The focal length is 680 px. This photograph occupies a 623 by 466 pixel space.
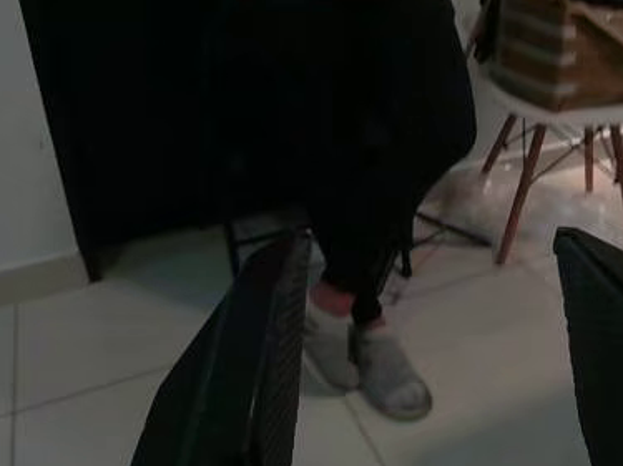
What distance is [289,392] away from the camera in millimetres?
93

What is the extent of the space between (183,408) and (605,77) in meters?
1.363

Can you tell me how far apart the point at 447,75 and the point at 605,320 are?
973 mm

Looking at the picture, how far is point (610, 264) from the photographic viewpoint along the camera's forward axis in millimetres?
89

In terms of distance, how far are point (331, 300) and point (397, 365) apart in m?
0.169

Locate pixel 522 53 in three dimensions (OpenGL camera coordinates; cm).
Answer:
(43.2, 36.7, -132.0)

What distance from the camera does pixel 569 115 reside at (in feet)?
4.199

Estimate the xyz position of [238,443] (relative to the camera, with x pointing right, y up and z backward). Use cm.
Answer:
(-0.7, -2.0, -6.9)

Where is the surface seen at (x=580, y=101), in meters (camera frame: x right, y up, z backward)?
(0.531, 0.258, -1.272)

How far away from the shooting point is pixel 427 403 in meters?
1.168

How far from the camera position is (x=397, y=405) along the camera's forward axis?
1.159 metres

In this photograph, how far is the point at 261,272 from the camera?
3.69 inches

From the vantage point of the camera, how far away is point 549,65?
125.3 cm

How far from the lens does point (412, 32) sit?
994 millimetres

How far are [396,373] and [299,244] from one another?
1.112m

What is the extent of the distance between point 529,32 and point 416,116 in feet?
1.460

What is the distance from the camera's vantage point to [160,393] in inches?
3.15
